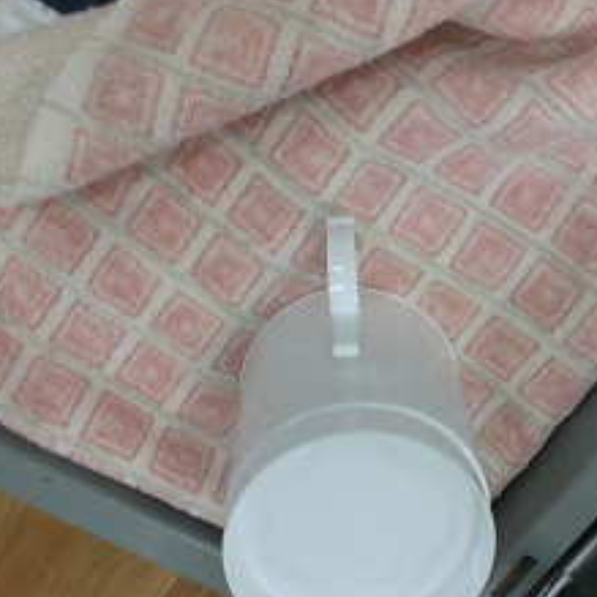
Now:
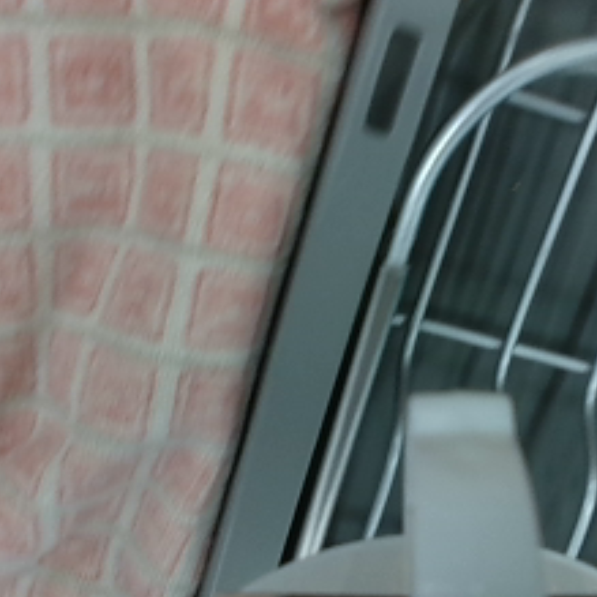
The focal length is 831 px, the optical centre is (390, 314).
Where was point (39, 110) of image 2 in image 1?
out of view
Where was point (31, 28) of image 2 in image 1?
out of view
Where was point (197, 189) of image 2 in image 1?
out of view
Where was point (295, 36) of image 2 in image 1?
out of view
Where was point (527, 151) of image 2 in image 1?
out of view
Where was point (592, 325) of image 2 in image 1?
out of view
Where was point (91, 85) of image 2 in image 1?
out of view
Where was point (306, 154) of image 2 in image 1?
out of view
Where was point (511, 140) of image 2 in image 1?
out of view
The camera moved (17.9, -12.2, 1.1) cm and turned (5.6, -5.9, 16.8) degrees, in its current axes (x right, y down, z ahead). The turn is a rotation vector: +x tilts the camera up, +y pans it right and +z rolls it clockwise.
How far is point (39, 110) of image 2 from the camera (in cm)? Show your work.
In image 1: out of view, so can't triangulate
Depth ≈ 18.4 cm
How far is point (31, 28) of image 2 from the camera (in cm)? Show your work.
In image 1: out of view, so can't triangulate
Depth ≈ 17.9 cm
